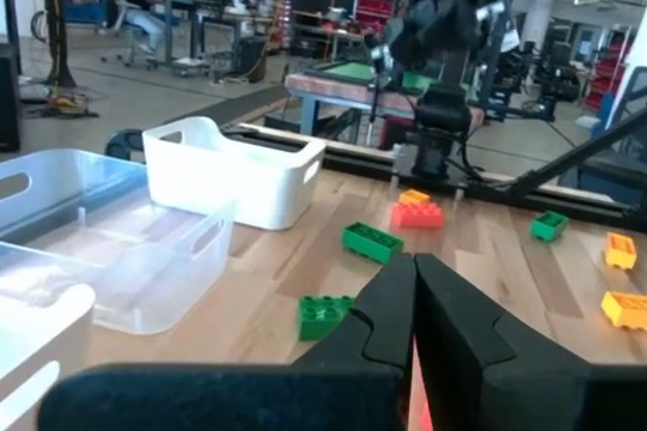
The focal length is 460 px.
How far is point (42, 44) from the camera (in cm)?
396.6
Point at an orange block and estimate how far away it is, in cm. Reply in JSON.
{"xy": [636, 311], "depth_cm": 44.7}
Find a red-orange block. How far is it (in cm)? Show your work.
Pixel: (411, 214)
Opposite edges: (391, 215), (442, 215)
Span in the image = 442 - 391 = 51 px
Real span ~ 6.7 cm
Distance from the camera = focal length * real span / span in the image = 460 * 6.7 / 51 = 60.4 cm
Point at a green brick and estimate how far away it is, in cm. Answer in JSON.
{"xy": [549, 223], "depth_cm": 64.0}
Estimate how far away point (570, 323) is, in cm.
44.7
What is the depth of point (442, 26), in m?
0.55
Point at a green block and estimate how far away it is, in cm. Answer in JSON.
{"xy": [367, 241], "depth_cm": 49.8}
